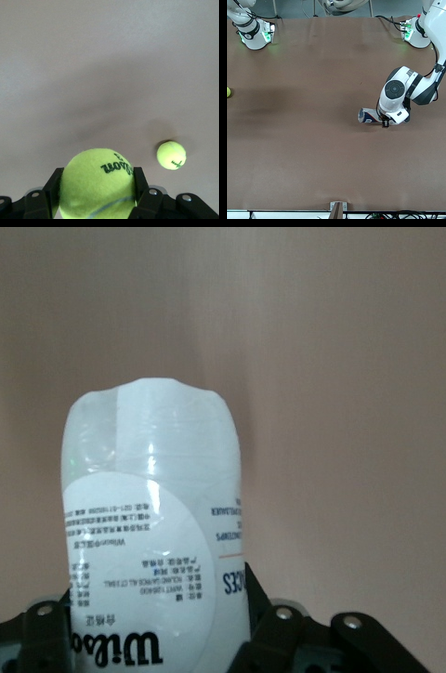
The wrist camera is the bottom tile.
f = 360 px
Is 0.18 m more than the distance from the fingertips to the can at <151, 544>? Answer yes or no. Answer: yes
